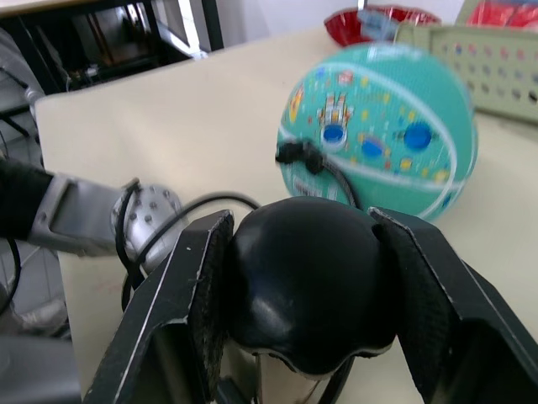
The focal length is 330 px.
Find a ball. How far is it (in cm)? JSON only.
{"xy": [387, 113], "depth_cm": 20.7}
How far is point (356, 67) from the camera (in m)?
0.22
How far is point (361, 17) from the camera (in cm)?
71.5
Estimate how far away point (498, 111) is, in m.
0.42
